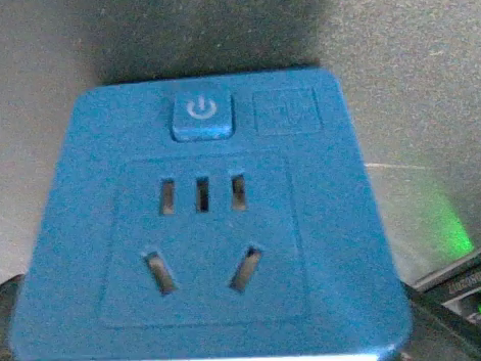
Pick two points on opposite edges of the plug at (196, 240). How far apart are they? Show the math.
Physical size ~ 6.1 cm
Opposite edges: (34, 255), (380, 225)
Apparent size = sqrt((380 - 34)**2 + (255 - 225)**2) = 347 px
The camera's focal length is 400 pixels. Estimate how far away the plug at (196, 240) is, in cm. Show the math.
Depth = focal length * physical size / apparent size = 400 * 6.1 / 347 = 7.0 cm
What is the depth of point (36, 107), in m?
0.102
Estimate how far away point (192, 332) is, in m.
0.062
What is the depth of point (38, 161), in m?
0.121
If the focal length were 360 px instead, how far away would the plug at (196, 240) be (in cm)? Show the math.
Depth = focal length * physical size / apparent size = 360 * 6.1 / 347 = 6.3 cm
